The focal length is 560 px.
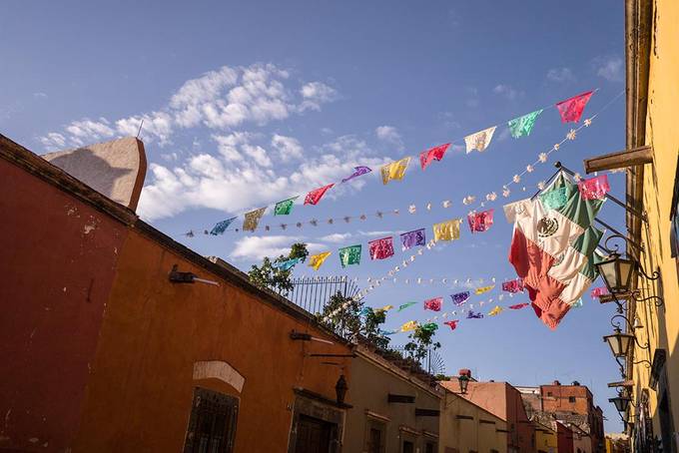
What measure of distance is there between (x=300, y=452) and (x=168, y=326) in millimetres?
3987

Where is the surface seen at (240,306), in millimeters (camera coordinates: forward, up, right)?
(8000, -1151, -1423)

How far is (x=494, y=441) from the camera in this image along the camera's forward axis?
21766mm

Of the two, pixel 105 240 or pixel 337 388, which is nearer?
pixel 105 240

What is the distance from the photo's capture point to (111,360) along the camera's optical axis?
5.77 meters

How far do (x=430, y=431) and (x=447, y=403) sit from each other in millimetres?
1997

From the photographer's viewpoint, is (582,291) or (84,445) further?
(582,291)

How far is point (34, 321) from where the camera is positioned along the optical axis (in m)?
4.98

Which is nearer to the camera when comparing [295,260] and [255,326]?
[255,326]

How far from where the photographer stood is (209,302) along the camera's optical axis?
7324mm

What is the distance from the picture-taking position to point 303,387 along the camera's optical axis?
9469mm

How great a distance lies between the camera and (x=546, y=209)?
7.38 meters

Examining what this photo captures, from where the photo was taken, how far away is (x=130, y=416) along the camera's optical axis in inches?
233

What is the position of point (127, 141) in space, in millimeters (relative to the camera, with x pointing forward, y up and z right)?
(7285, 1113, -2767)

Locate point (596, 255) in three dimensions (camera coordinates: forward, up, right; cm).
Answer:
(754, -40, 347)

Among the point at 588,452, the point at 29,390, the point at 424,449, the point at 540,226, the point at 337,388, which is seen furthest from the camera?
the point at 588,452

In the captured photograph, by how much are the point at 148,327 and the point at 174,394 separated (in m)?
0.91

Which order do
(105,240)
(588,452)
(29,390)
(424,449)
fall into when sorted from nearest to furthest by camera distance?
(29,390) < (105,240) < (424,449) < (588,452)

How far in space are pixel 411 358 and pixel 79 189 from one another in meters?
11.0

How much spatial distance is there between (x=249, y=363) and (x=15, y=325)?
3738 millimetres

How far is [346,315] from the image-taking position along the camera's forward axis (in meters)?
11.5

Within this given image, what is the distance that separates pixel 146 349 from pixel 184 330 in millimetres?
664

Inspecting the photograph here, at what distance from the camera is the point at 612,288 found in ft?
19.3
